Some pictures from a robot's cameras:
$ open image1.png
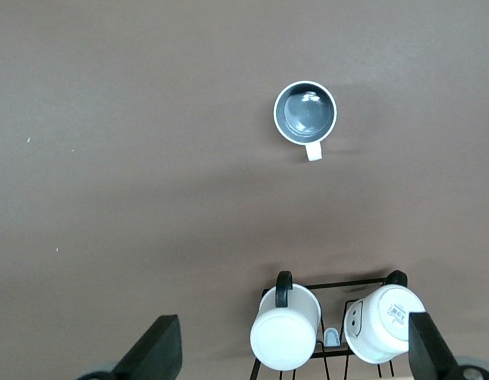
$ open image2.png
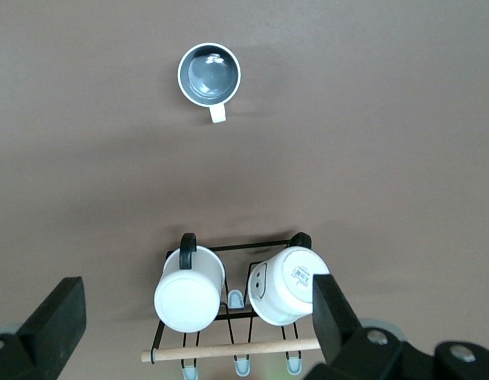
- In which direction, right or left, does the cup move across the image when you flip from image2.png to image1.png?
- Right.
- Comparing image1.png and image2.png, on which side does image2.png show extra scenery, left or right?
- Right.
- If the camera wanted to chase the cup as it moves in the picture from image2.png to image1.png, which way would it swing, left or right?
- Right.
